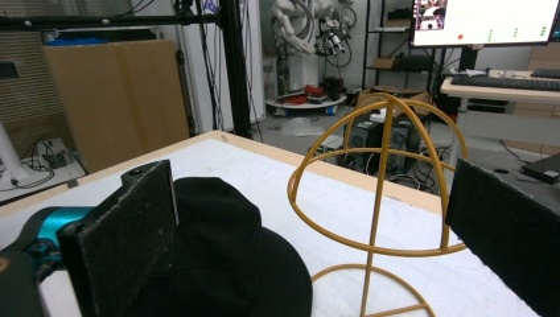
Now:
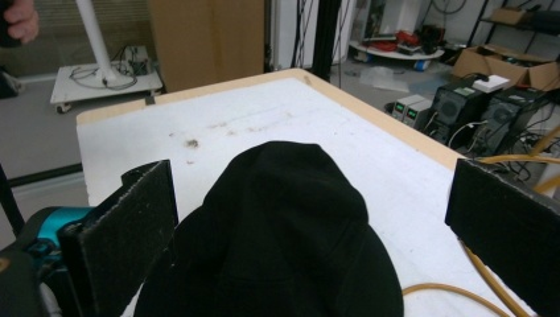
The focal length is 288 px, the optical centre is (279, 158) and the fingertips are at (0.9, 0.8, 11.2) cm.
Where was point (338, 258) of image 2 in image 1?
[239, 250]
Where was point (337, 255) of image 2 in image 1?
[238, 249]
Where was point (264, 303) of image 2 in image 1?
[185, 292]
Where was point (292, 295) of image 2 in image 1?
[206, 282]
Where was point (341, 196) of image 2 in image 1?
[236, 207]
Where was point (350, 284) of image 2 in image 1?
[252, 268]
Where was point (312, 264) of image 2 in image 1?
[220, 258]
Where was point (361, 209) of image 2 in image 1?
[254, 214]
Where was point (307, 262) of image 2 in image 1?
[215, 257]
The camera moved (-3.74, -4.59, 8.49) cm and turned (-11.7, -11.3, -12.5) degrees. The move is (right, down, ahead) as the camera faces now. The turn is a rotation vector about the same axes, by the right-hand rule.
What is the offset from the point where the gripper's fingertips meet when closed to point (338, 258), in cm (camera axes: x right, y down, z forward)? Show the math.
Match in image 1: (239, 250)
Lens distortion: small
Corrected for the turn = (239, 250) rotated by (11.7, 11.3, 12.5) degrees = (285, 184)
Shift in y = 184 - 258 = -74 px
Pixels from centre = 184 - 158 = 26 px
Depth = (focal length × move down - pixels from centre × move ahead) / shift = (288 × (-4.59) - 26 × 8.49) / (-74) = (-1321.92 - 220.74) / (-74) = -1542.66 / (-74) = 20.8 cm
Right of the camera = (x - centre x) × depth / focal length = (338 - 279) × 20.8 / 288 = 4.3 cm
Down from the camera = (y - centre y) × depth / focal length = (258 - 158) × 20.8 / 288 = 7.2 cm
Offset = (right, down, depth) - fingertips = (4.3, 7.2, 20.8) - (0.9, 0.8, 11.2) = (3.4, 6.4, 9.6) cm
Between the fingers? no
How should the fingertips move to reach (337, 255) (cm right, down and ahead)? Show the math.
Match in image 1: (238, 249)
Lens distortion: small
Corrected for the turn = (238, 249) rotated by (11.7, 11.3, 12.5) degrees = (284, 183)
Shift in y = 183 - 255 = -72 px
Pixels from centre = 183 - 158 = 25 px
Depth = (focal length × move down - pixels from centre × move ahead) / shift = (288 × (-4.59) - 25 × 8.49) / (-72) = (-1321.92 - 212.25) / (-72) = -1534.17 / (-72) = 21.3 cm
Right of the camera = (x - centre x) × depth / focal length = (337 - 279) × 21.3 / 288 = 4.3 cm
Down from the camera = (y - centre y) × depth / focal length = (255 - 158) × 21.3 / 288 = 7.2 cm
Offset = (right, down, depth) - fingertips = (4.3, 7.2, 21.3) - (0.9, 0.8, 11.2) = (3.4, 6.4, 10.1) cm
Between the fingers? no
